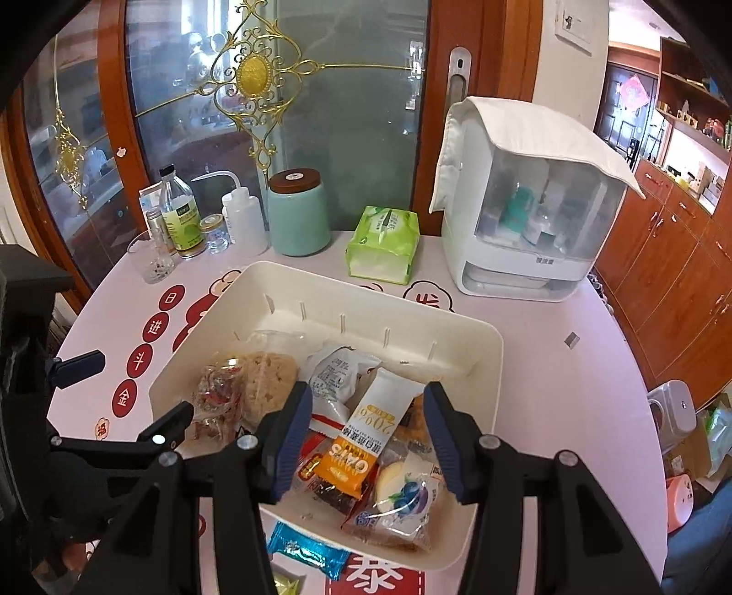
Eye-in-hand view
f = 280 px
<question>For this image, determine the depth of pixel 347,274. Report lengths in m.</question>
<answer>Roughly 0.460 meters.</answer>
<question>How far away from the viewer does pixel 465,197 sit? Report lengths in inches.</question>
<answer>It's roughly 13.4 inches from the lens.</answer>
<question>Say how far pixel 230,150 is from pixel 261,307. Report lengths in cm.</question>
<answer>approx 34.1 centimeters</answer>
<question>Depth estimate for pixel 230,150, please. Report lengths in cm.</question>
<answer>Looks like 43.5 centimeters.</answer>
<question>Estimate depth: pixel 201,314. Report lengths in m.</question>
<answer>Looks like 0.395 meters.</answer>
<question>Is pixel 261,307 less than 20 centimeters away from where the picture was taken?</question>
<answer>No</answer>
